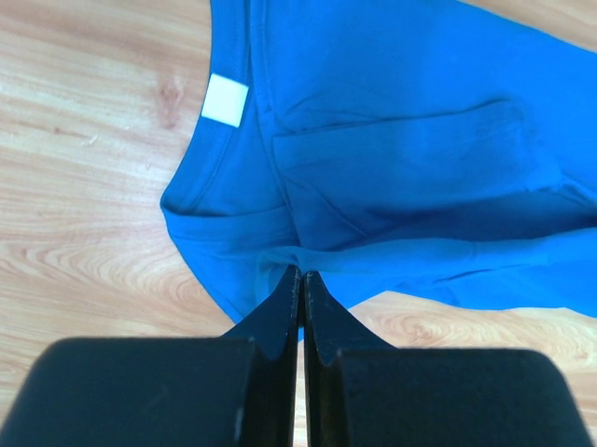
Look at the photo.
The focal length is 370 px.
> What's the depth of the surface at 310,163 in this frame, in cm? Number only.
24.1
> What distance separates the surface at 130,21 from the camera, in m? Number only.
0.211
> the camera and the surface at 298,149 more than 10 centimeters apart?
Yes.
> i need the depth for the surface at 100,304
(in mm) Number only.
246
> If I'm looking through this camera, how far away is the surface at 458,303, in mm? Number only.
280
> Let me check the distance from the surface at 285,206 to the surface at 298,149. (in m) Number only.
0.038
